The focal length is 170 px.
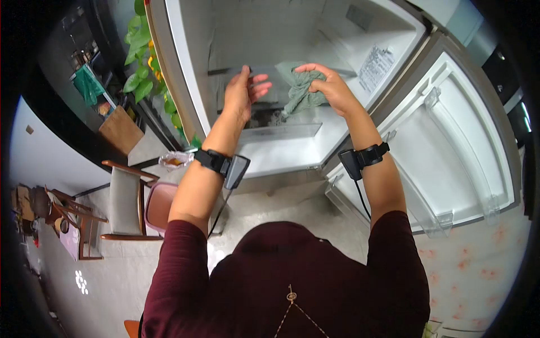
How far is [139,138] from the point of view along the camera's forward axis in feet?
5.11

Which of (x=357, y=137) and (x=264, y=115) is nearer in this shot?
(x=357, y=137)

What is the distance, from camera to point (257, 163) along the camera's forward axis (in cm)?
76.4

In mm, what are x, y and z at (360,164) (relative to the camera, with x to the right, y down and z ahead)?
(184, -24, 328)

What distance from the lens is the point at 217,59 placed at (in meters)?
0.54

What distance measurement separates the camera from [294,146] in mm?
794

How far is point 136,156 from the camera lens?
4.553 feet

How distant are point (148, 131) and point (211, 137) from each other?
1.88 m

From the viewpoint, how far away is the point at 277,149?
78.3cm

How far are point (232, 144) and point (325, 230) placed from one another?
1.32 meters

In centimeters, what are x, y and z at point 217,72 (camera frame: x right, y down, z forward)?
(-12.5, -23.6, 32.6)

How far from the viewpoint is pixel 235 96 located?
32.0cm

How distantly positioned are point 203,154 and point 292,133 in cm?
56.9

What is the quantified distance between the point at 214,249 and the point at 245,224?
34.7 centimetres

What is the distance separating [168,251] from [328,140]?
2.168 feet

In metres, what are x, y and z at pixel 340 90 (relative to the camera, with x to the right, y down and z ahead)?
(0.127, -0.162, 0.280)

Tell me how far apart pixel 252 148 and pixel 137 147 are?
61.84 inches

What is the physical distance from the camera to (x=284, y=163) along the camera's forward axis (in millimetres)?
783

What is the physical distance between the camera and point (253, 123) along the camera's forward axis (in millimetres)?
791
